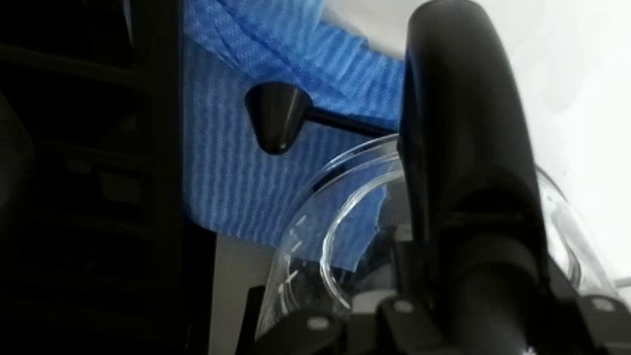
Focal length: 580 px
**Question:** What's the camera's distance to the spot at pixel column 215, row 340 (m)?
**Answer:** roughly 0.464 metres

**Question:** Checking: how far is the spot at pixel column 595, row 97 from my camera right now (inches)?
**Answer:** roughly 12.1 inches

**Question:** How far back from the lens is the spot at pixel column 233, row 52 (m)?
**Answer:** roughly 0.295 metres

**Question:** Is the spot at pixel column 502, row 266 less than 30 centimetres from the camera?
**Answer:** yes

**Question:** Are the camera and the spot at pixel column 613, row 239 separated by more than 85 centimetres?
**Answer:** no

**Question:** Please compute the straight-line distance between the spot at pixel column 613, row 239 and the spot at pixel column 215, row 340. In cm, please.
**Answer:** roughly 30.4 centimetres

